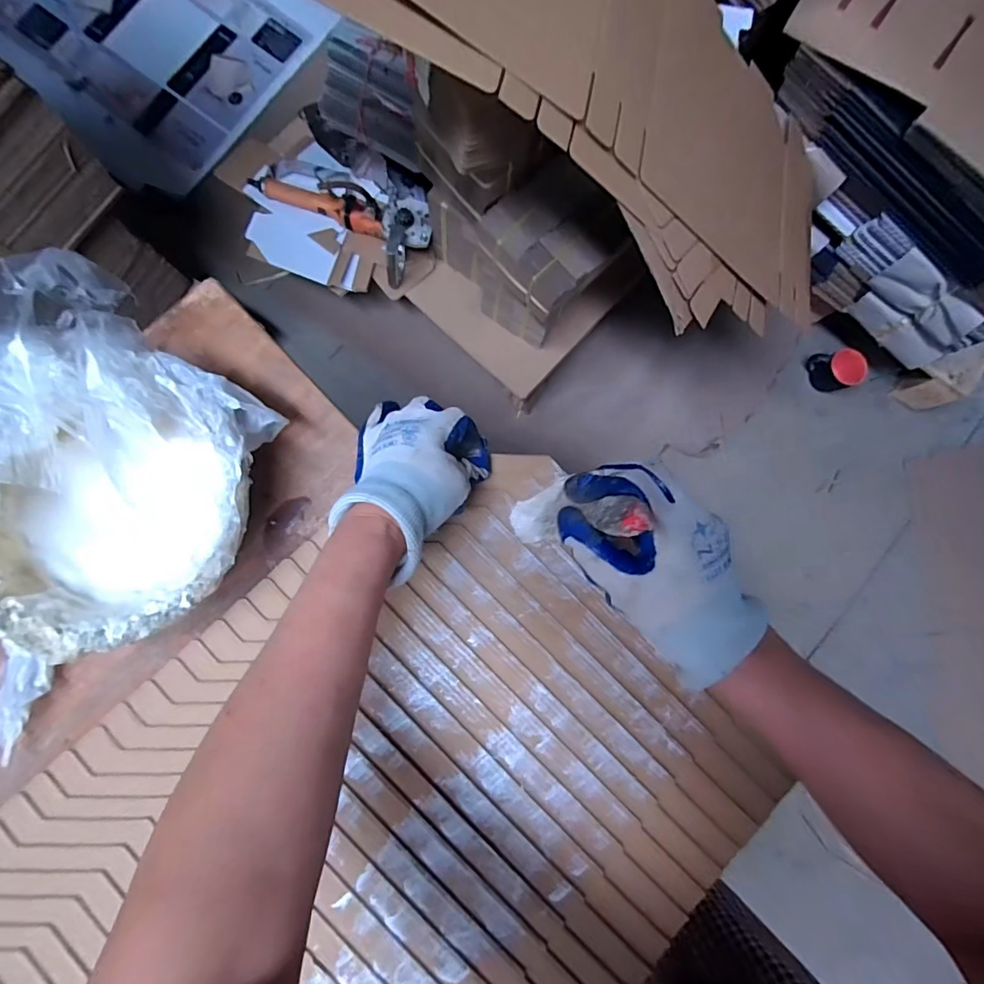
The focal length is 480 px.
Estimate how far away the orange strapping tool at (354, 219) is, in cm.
98.3
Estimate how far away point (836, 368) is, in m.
1.147
